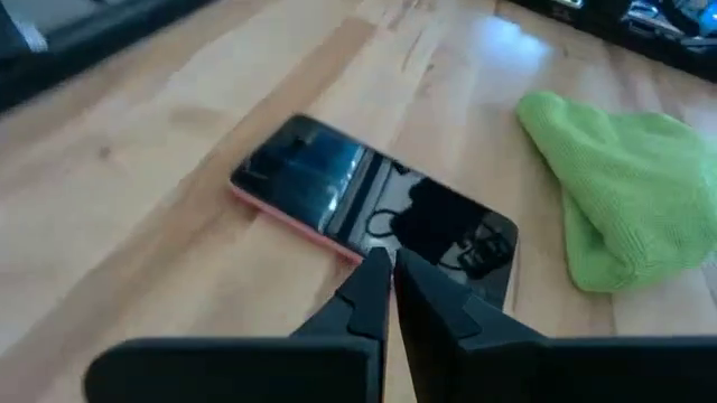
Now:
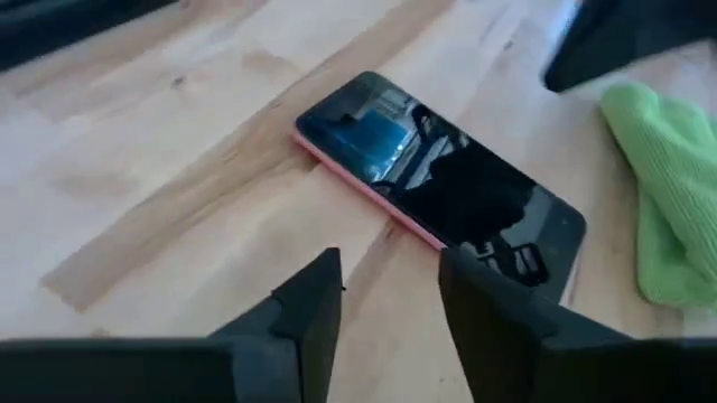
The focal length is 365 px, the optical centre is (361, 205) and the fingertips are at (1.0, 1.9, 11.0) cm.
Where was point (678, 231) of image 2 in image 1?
[594, 220]
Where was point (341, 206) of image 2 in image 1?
[286, 252]
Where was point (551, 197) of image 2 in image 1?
[485, 210]
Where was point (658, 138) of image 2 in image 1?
[568, 140]
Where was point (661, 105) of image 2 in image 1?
[568, 110]
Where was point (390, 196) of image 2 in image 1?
[335, 234]
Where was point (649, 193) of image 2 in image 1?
[568, 192]
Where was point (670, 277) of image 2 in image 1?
[593, 264]
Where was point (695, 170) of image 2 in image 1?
[601, 166]
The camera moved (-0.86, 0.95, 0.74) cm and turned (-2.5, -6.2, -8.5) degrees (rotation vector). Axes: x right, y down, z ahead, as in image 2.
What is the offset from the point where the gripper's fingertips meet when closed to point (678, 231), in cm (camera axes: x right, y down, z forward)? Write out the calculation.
In image 1: (594, 220)
Lens distortion: small
Corrected for the turn = (594, 220) rotated by (2.5, 6.2, 8.5) degrees = (649, 245)
Shift in x = 649 - 678 = -29 px
Pixels from centre = 649 - 361 = 288 px
Depth = (focal length · move right - pixels from centre · move ahead) / shift = (365 · (-0.86) - 288 · 0.74) / (-29) = (-313.9 - 213.12) / (-29) = -527.02 / (-29) = 18.2 cm
Right of the camera ≈ 16.0 cm
Down from the camera ≈ 1.3 cm
From the fingertips = (right, down, depth) - fingertips = (16.0, 1.3, 18.2) - (1.0, 1.9, 11.0) = (15.0, -0.6, 7.2) cm
Between the fingers? no
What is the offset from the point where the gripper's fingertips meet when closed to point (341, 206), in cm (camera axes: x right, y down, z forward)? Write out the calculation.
In image 1: (286, 252)
Lens distortion: small
Corrected for the turn = (286, 252) rotated by (2.5, 6.2, 8.5) degrees = (322, 227)
Shift in y = 227 - 206 = 21 px
Pixels from centre = 227 - 205 = 22 px
Depth = (focal length · move down - pixels from centre · move ahead) / shift = (365 · 0.95 - 22 · 0.74) / 21 = (346.75 - 16.28) / 21 = 330.47 / 21 = 15.7 cm
Right of the camera = (x - centre x) · depth / focal length = (341 - 361) · 15.7 / 365 = -0.9 cm
Down from the camera = (y - centre y) · depth / focal length = (206 - 205) · 15.7 / 365 = 0.0 cm
From the fingertips = (right, down, depth) - fingertips = (-0.9, 0.0, 15.7) - (1.0, 1.9, 11.0) = (-1.9, -1.9, 4.7) cm
Between the fingers? no
